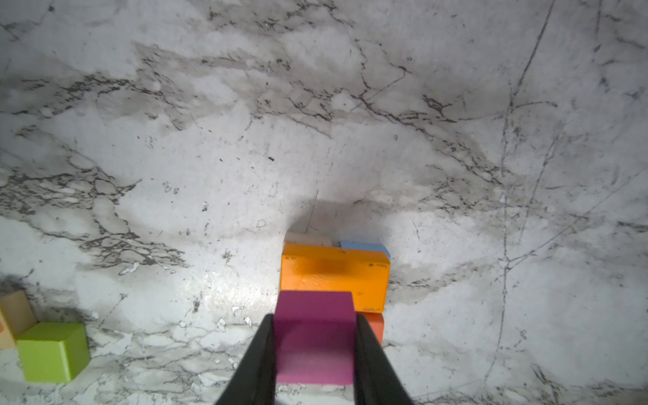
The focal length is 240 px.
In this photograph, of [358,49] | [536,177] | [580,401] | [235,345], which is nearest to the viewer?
[358,49]

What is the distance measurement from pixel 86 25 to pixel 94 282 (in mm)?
145

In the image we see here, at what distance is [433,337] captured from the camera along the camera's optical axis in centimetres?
17.3

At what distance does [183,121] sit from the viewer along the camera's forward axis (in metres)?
0.133

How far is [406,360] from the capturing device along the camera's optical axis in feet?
0.581

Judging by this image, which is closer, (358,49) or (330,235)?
(358,49)

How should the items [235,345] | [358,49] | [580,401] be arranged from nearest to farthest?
[358,49]
[235,345]
[580,401]

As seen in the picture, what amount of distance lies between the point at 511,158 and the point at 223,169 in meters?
0.174

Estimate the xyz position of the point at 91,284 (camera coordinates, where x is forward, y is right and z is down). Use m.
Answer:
(0.155, -0.155, 0.051)

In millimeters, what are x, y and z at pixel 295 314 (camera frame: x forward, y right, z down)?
(87, -11, 38)

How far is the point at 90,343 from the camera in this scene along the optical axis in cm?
16.5

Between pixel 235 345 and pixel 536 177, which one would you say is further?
pixel 235 345

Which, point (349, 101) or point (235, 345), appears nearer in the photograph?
point (349, 101)

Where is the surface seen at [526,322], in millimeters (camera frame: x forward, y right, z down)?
(173, 142, 79)

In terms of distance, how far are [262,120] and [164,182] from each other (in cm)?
7.0

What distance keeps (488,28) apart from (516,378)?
0.734 ft

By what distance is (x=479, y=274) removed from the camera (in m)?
0.163

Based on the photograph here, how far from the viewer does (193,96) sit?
130 millimetres

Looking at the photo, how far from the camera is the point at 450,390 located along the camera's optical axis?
0.606 feet

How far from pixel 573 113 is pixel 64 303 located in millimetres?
342

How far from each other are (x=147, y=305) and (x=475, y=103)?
0.240 meters

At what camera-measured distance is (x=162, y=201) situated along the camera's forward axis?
14.3 centimetres

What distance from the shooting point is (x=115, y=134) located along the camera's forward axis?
0.437 feet
